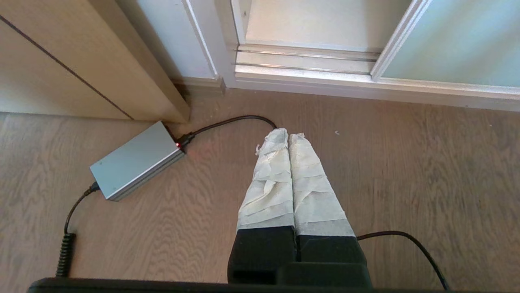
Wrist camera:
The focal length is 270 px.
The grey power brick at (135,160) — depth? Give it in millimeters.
It's 666 mm away.

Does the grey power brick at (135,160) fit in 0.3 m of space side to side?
yes

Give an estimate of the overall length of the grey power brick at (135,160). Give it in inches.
8.3 in.

